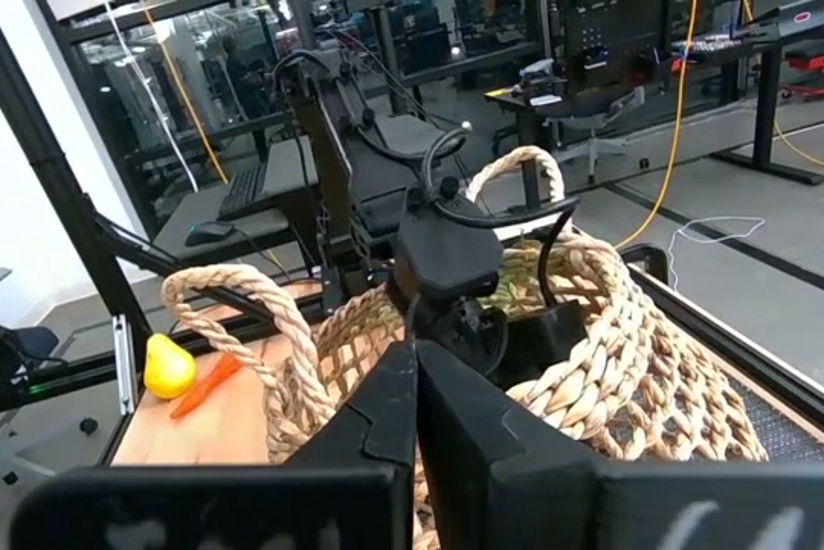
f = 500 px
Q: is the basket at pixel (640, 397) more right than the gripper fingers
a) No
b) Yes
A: b)
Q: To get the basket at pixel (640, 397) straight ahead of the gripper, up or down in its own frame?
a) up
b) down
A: b)
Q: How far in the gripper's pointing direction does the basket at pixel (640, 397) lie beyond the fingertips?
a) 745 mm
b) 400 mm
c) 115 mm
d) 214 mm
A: c)
